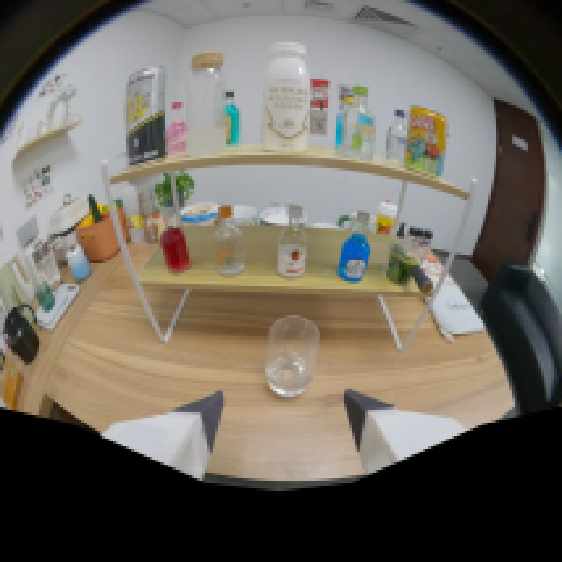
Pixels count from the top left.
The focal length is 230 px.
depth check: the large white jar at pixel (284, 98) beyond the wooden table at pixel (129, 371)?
No.

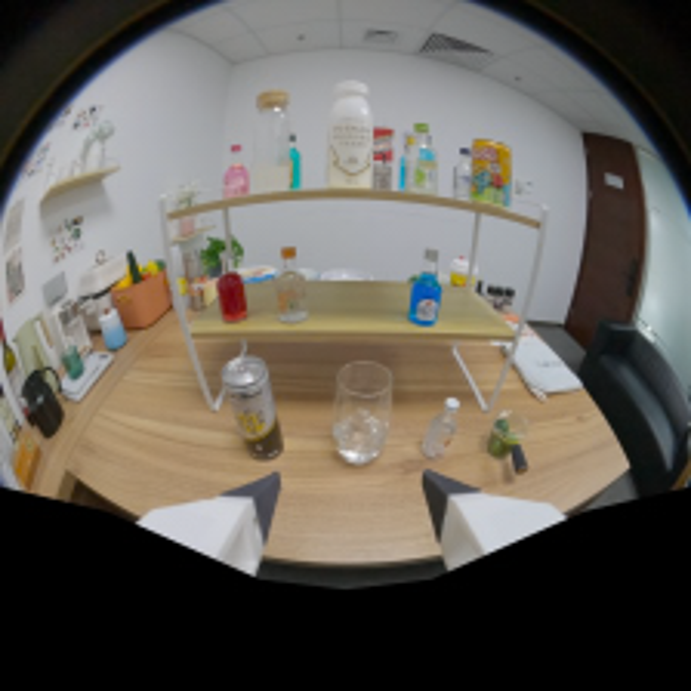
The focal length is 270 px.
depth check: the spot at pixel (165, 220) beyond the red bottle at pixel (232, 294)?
No.

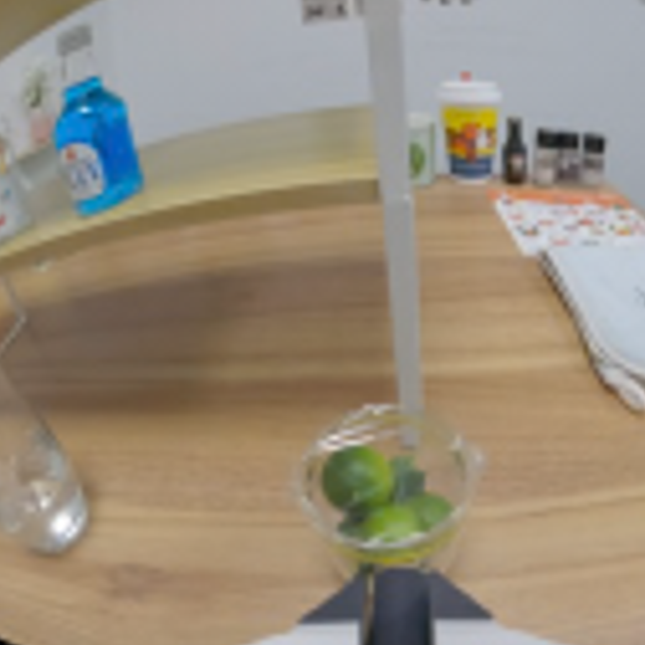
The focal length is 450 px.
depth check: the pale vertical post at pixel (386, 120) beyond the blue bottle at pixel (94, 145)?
No.

